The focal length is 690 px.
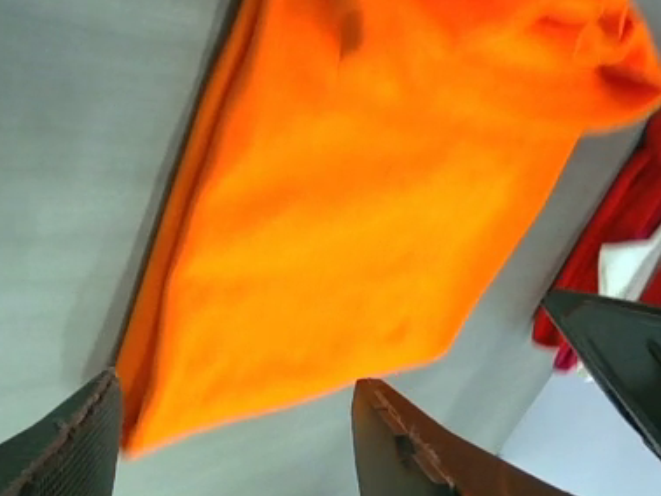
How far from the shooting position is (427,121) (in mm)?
230

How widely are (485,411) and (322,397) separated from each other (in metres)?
0.32

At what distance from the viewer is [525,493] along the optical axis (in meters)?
0.08

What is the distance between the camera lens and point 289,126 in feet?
0.62

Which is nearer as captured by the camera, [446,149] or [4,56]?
[4,56]

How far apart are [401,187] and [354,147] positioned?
38 millimetres

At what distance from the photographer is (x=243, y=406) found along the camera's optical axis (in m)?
0.24

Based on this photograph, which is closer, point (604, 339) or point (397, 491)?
point (397, 491)

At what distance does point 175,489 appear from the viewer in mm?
281

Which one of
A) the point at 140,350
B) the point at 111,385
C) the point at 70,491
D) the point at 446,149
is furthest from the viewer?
the point at 446,149

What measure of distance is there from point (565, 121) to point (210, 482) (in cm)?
21.2

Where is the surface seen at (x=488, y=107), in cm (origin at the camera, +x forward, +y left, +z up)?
(24.1, -5.2, 4.7)

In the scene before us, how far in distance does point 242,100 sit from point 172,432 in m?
0.11

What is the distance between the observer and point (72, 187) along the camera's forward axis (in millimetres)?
160

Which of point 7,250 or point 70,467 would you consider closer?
point 70,467

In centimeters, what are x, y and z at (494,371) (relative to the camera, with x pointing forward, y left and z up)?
(55.8, -12.9, -9.9)

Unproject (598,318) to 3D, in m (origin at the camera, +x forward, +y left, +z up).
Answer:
(0.318, -0.119, -0.032)

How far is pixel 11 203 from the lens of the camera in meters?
0.15

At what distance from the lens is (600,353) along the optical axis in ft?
1.04

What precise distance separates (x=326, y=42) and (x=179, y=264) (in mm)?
70

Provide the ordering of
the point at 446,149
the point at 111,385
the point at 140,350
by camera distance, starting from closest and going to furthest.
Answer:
the point at 111,385, the point at 140,350, the point at 446,149

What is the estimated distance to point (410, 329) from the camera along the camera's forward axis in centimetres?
32.2

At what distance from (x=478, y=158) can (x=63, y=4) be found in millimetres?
176
